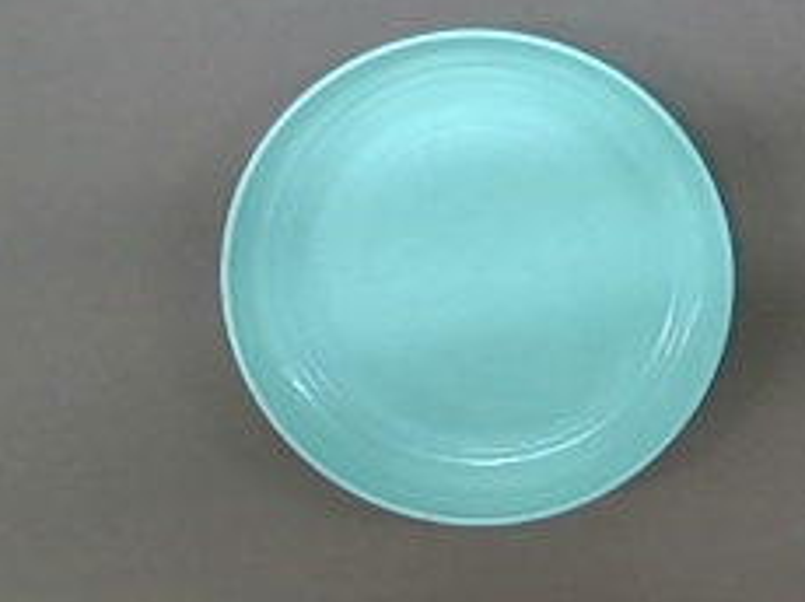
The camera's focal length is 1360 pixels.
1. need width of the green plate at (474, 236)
about 19.8 cm
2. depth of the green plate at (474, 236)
about 54.2 cm
